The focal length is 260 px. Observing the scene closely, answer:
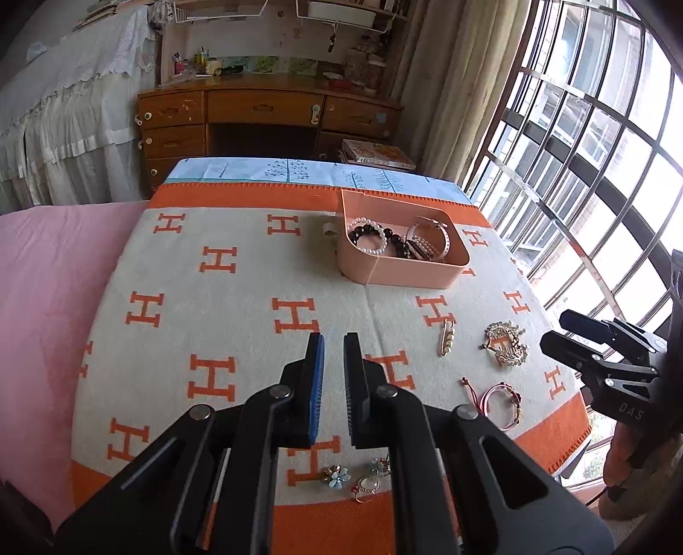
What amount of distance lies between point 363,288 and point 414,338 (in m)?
0.09

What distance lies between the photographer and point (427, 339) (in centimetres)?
28.6

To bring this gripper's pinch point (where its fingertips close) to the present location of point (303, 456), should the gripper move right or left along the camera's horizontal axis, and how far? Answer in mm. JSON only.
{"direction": "left", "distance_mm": 27}

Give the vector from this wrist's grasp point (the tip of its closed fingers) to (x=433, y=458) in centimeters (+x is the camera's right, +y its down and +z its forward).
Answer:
(2.3, 1.0, -8.3)

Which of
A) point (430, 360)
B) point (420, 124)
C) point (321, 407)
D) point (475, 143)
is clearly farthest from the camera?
point (420, 124)

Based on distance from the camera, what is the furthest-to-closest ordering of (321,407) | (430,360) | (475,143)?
(475,143), (430,360), (321,407)

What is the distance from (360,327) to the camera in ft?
0.93

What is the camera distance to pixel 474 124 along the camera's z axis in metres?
0.61

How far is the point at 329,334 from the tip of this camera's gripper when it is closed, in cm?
14.2

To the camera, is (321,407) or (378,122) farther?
(378,122)

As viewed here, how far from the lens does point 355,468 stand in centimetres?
18.1

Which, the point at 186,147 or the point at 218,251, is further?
the point at 186,147

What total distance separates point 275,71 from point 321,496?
1.70 metres

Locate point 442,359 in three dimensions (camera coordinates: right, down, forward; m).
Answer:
(0.122, 0.102, 0.270)

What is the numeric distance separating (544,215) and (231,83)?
50.01 inches

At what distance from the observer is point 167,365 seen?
207mm

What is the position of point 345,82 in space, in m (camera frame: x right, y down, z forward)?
(0.051, -0.944, 1.081)

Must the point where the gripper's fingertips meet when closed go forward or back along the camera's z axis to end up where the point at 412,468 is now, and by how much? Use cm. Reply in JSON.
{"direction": "back", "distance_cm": 8.5}

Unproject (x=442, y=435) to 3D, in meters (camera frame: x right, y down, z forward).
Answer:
(0.032, 0.049, 0.062)

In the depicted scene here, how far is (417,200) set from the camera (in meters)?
0.49

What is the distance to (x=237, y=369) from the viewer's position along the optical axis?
0.22 meters

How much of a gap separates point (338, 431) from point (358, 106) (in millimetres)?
1123

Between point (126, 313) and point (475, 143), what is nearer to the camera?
point (126, 313)

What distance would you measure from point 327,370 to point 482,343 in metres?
0.20

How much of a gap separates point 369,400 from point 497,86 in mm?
836

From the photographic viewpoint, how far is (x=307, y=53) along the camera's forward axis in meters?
1.11

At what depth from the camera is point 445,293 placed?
34.0 centimetres
